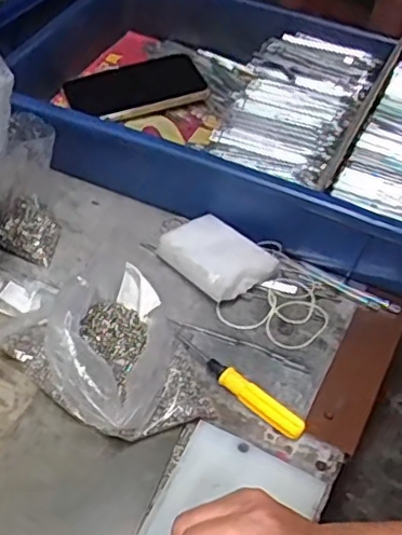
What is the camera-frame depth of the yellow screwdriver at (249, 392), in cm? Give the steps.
Opposite edges: (177, 336), (304, 432)
Real size parallel to the image plane ≈ 11.8 cm
Apparent size = sqrt((304 - 177)^2 + (432 - 336)^2) = 159 px
Focal length ≈ 630 px
Depth = focal length * real size / apparent size = 630 * 11.8 / 159 = 46.8 cm
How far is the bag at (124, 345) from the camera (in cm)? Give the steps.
Opposite edges: (75, 278), (155, 434)
Real size parallel to the image plane ≈ 12.8 cm
Apparent size = sqrt((155 - 75)^2 + (434 - 278)^2) = 175 px
Depth = focal length * real size / apparent size = 630 * 12.8 / 175 = 46.1 cm
